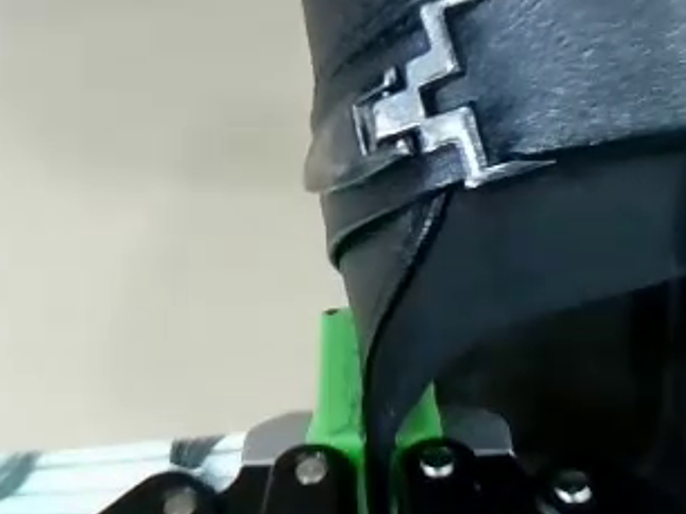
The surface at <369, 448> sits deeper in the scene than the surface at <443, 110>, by two centimetres.
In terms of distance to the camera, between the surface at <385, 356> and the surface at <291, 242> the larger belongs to the surface at <291, 242>.
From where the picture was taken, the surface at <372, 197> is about ten centimetres away.
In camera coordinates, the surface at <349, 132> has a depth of ten centimetres.
